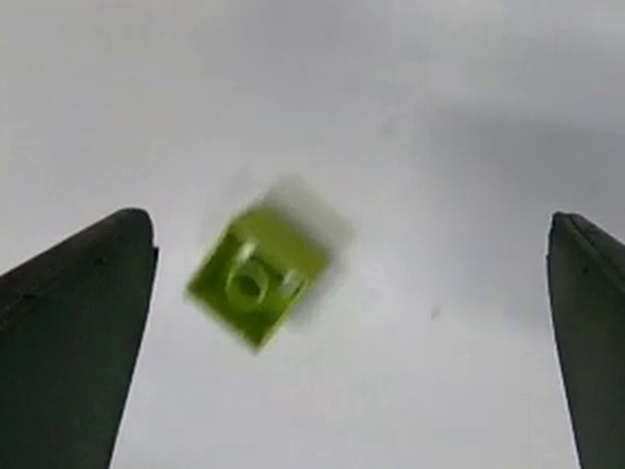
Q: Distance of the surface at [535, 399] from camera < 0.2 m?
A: no
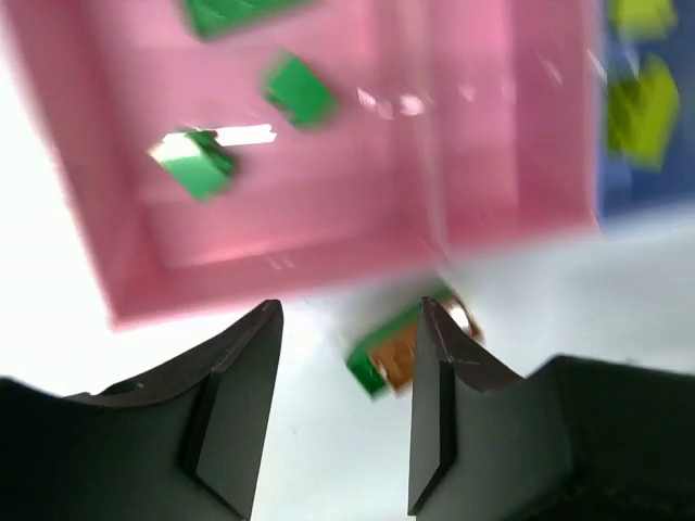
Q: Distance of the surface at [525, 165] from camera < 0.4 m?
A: yes
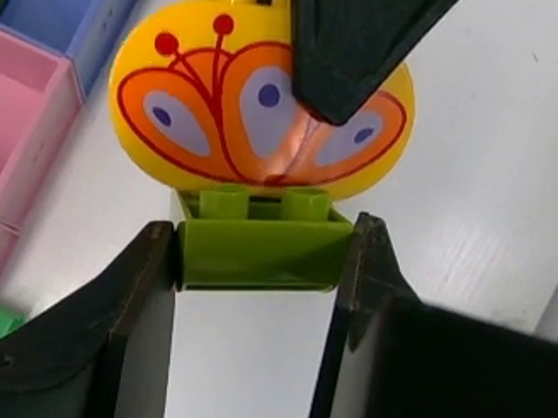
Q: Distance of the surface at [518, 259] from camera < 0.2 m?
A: no
